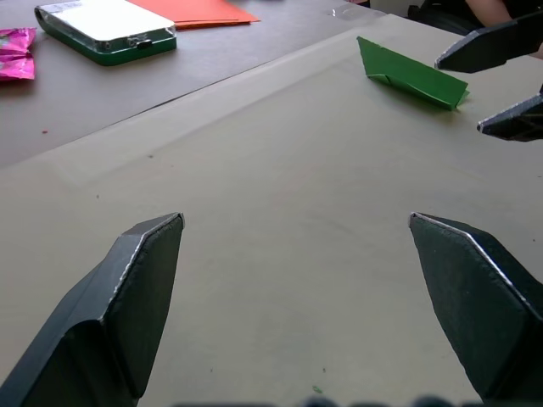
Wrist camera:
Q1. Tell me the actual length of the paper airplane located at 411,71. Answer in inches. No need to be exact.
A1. close to 5 inches

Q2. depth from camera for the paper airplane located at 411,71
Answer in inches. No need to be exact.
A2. The paper airplane located at 411,71 sits about 14 inches away.

